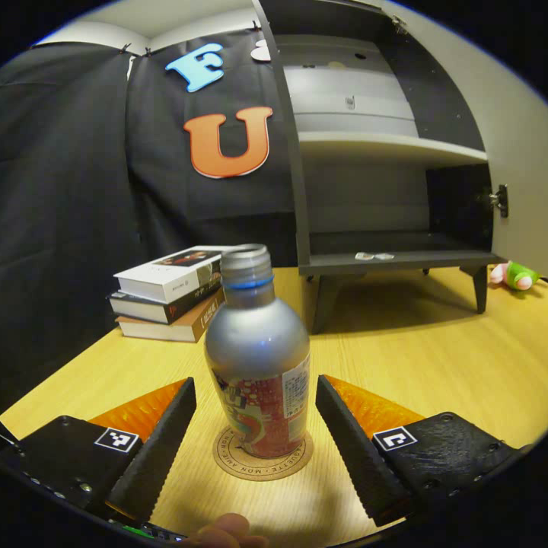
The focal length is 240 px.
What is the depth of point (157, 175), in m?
0.735
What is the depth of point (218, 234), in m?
0.771
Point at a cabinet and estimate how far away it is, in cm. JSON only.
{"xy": [386, 189], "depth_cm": 47.2}
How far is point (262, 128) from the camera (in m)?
0.636
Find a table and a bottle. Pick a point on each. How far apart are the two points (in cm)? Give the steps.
Table: at (460, 358), depth ≈ 24.0 cm
Bottle: at (256, 358), depth ≈ 11.2 cm
Offset across the image ≈ 29.8 cm
Depth offset = 24.0 − 11.2 = 12.8 cm
Total distance = √(offset across the image² + depth offset²) = √(29.8² + 12.8²) = 32.4 cm
